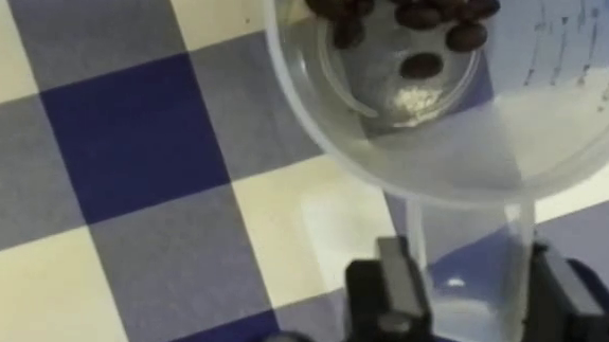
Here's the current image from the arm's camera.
The distance between the lens and the spot at pixel 342,22 is 23.3 cm.
The spot at pixel 16,310 is more remote from the camera than the spot at pixel 427,263 by 7.1 cm.
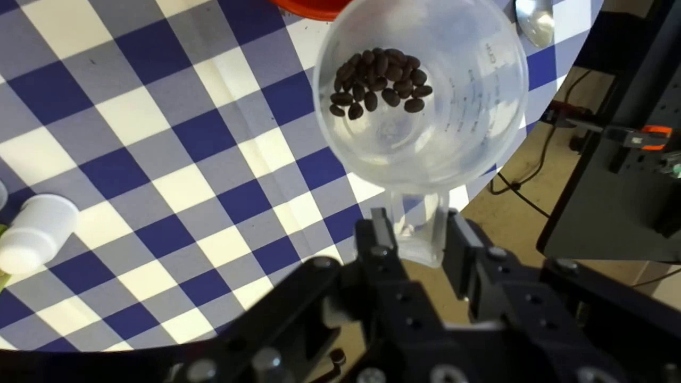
The distance between the lens and the spot at pixel 72,177 is 34.5 cm.
The spot at pixel 605,26 is more remote from the camera than the spot at pixel 489,288 by 45.1 cm.
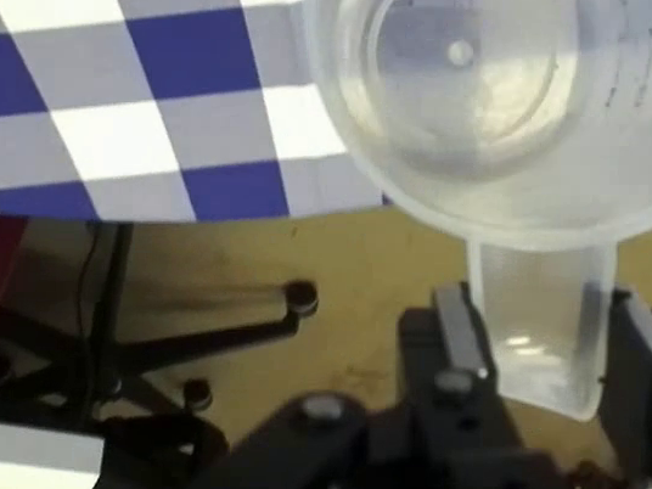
The distance between the lens and the spot at pixel 23,354 is 165.4 cm.
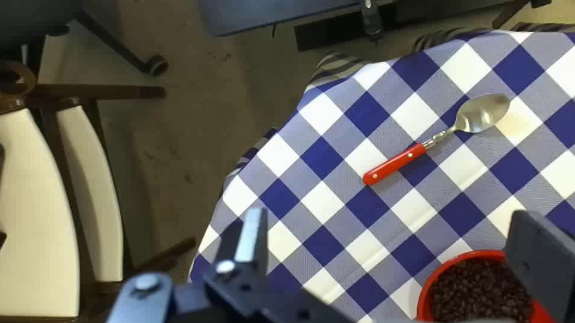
The distance between the lens and the spot at pixel 338,95 is 56.3 cm.
